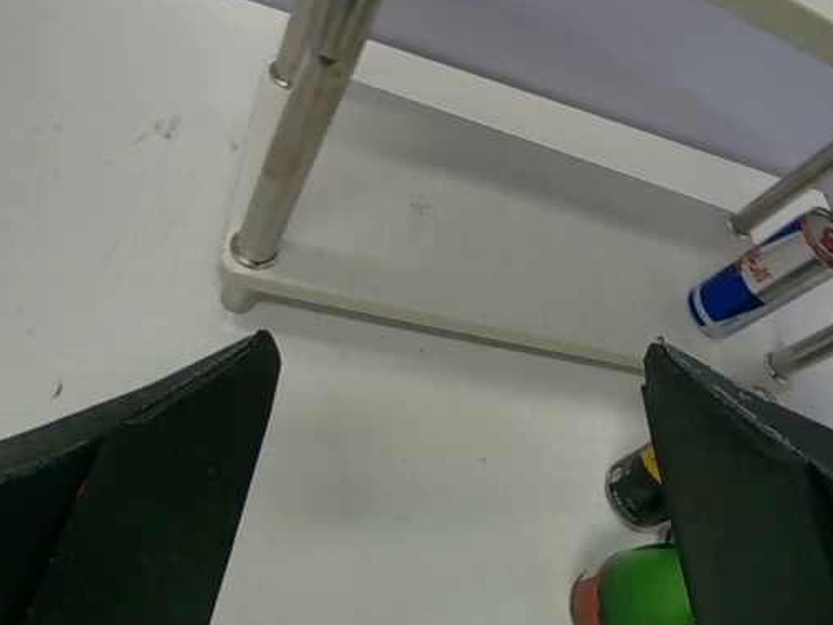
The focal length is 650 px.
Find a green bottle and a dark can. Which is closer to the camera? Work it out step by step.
Green bottle: pixel (630, 610), depth: about 40.1 cm
Dark can: pixel (635, 478), depth: about 48.5 cm
Comparison: 40.1 < 48.5
Closer to the camera: green bottle
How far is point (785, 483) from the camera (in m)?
0.080
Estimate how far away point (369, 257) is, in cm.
44.0
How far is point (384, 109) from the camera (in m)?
0.515
